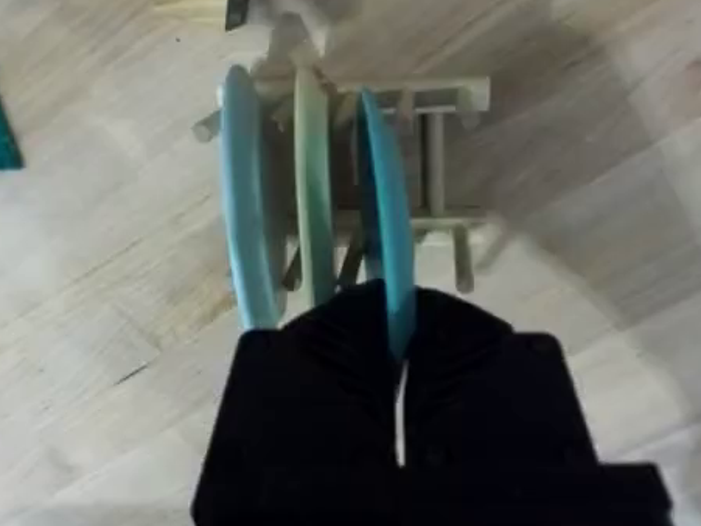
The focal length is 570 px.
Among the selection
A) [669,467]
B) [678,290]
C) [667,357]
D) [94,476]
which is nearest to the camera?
[678,290]

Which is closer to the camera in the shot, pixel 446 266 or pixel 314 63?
pixel 314 63

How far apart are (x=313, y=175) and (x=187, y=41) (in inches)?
4.81

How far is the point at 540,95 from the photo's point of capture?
264mm

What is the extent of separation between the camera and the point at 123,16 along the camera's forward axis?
10.73 inches

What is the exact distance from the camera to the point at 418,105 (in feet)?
0.84

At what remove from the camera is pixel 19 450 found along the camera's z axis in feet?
1.35

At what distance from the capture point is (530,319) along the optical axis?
31.9 cm

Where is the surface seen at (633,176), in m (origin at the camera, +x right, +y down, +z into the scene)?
(0.142, -0.043, 0.275)

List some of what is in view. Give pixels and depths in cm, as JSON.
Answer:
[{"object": "cream plate", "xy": [310, 171], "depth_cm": 20.1}, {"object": "dish rack", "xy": [437, 142], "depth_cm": 27.2}, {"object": "blue plate", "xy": [246, 204], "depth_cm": 20.3}]

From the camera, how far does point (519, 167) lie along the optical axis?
0.919ft

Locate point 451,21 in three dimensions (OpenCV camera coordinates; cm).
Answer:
(4.6, -11.0, 25.5)

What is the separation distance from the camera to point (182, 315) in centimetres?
34.5

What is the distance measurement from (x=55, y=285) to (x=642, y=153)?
13.05 inches

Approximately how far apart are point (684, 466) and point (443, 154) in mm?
263

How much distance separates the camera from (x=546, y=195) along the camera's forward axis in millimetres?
285

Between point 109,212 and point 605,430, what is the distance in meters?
0.32

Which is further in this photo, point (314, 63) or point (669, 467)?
point (669, 467)
